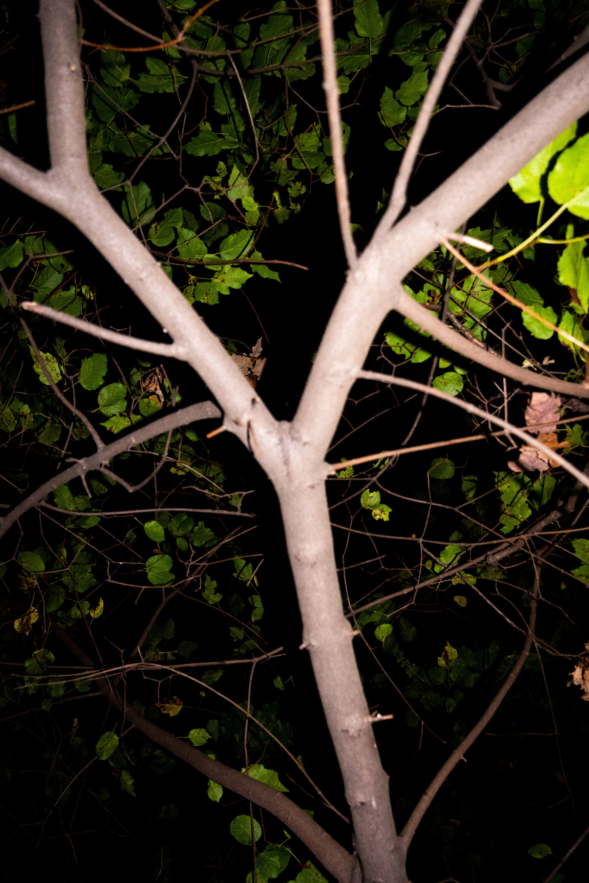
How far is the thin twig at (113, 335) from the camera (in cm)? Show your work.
Edge pixels: (22, 307), (185, 356)
Physical size ≈ 24.1 cm
Size in the image = √((185 − 22)² + (356 − 307)²) = 170 px
Focal length ≈ 560 px
Depth = focal length × physical size / size in the image = 560 × 24.1 / 170 = 79.4 cm
